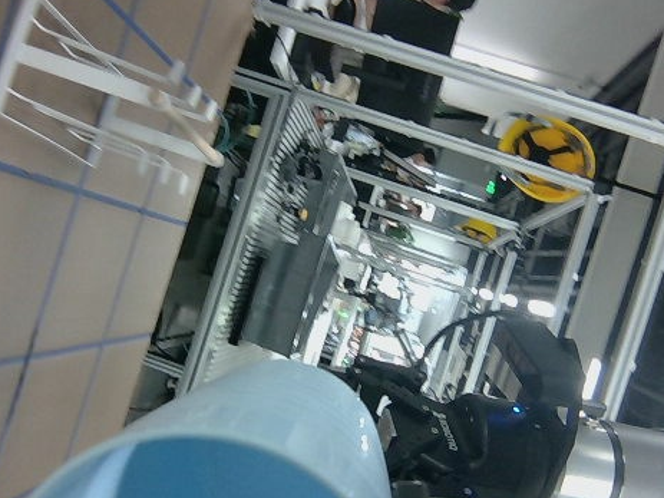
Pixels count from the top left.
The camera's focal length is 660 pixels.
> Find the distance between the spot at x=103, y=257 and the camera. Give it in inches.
Approx. 42.0 in
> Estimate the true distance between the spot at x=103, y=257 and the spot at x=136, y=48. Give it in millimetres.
Approx. 329 mm
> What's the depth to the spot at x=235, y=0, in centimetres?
Approx. 127.0 cm
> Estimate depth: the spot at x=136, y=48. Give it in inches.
Approx. 37.8 in
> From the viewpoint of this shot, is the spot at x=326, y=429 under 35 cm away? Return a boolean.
True
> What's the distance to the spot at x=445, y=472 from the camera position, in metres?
Approx. 0.414 m
